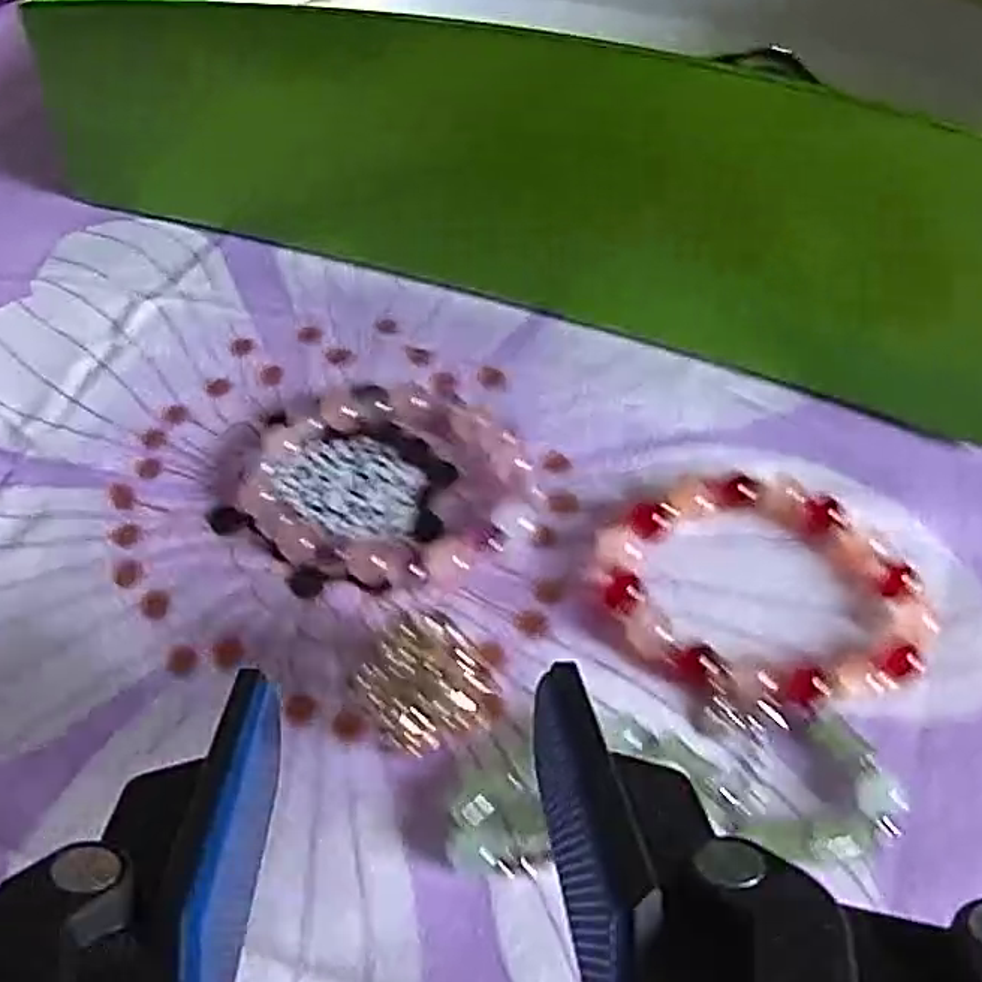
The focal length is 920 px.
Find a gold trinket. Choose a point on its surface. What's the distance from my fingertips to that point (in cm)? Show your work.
Where the fingertips would meet: at (420, 713), depth ≈ 12.9 cm
Gold trinket: at (427, 683), depth ≈ 15.6 cm
Forward = object depth − fingertip depth = 15.6 − 12.9 = 2.7 cm
Right of the fingertips ≈ 0.1 cm
Down from the fingertips ≈ 0.2 cm
Total distance = √(forward² + right² + down²) = √(2.7² + 0.1² + 0.2²) = 2.7 cm
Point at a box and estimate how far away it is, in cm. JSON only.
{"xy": [548, 205], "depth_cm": 19.5}
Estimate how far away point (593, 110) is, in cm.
17.2
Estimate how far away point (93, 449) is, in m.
0.203
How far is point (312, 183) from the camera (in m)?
0.226
